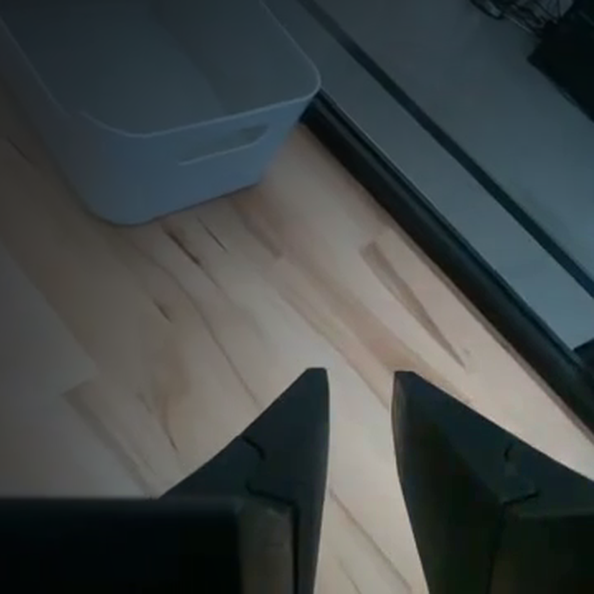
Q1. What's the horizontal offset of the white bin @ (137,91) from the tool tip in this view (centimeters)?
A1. left: 13.0 cm

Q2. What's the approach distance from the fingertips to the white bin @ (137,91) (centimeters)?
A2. 29.8 cm

